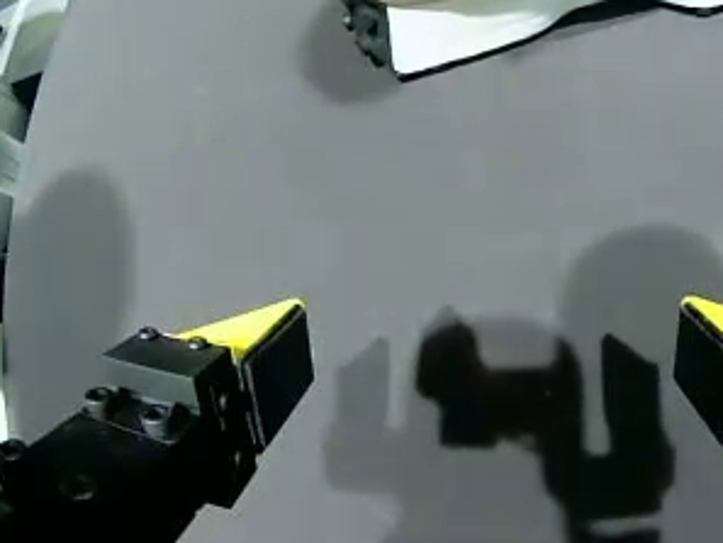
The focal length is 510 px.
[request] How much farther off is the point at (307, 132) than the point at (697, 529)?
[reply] ~8.4cm
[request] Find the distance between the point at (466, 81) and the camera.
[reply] ~22.1cm
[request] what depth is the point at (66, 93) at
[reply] ~32.4cm
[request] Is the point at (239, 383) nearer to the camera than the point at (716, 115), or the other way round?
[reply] The point at (239, 383)
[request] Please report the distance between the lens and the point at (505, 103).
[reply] ~21.3cm
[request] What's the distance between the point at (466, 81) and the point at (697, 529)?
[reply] ~22.6cm
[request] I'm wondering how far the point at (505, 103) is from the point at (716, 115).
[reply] ~9.8cm
